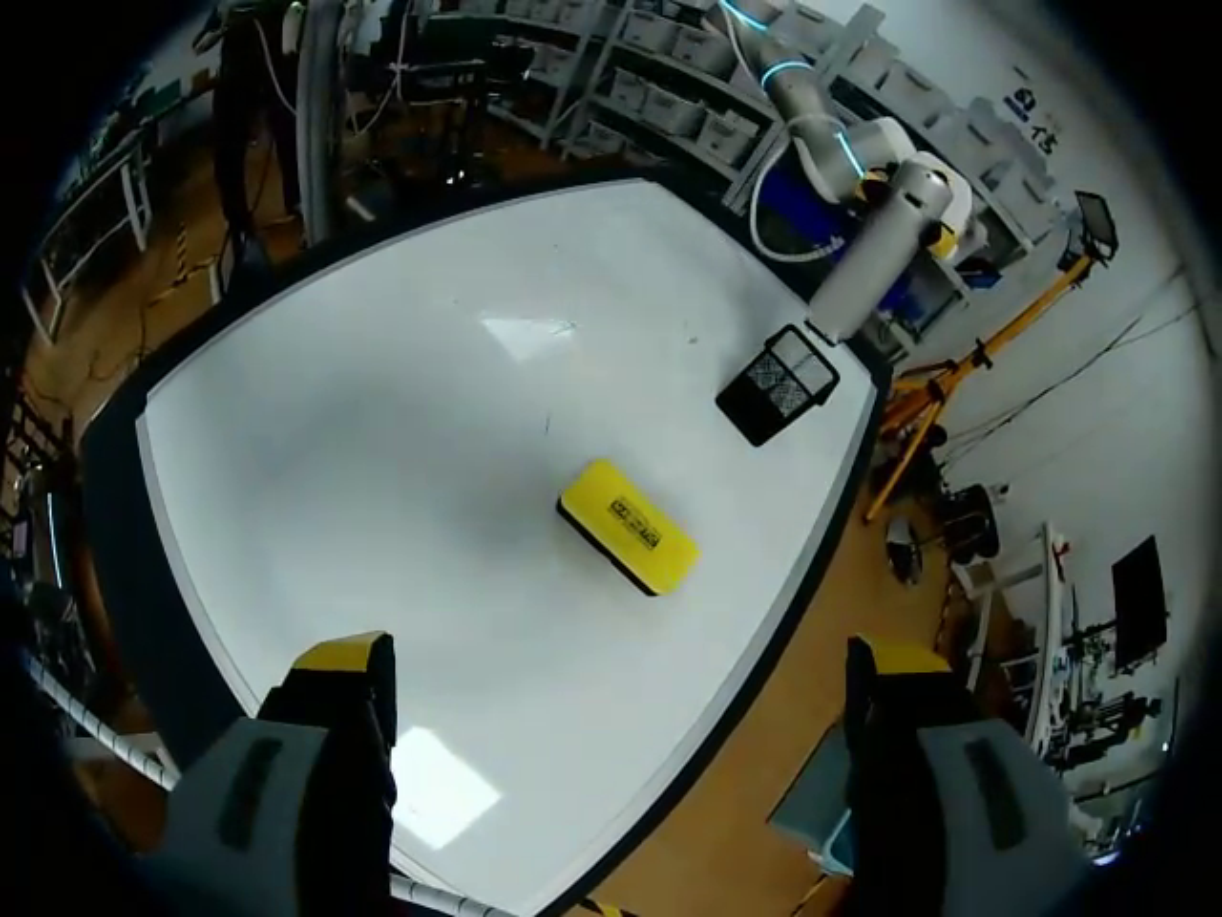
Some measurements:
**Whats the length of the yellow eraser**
My estimate is 10.9 cm.

